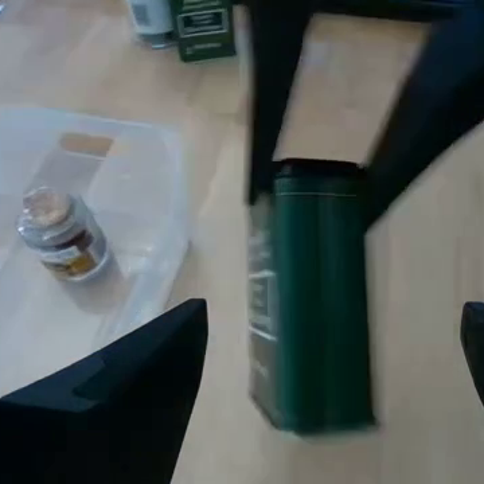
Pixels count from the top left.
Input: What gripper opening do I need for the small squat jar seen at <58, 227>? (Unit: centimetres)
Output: The real width of the small squat jar seen at <58, 227> is roughly 3.9 cm.
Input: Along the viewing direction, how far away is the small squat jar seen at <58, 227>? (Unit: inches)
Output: The z-distance from the camera to the small squat jar seen at <58, 227> is 9.9 in.
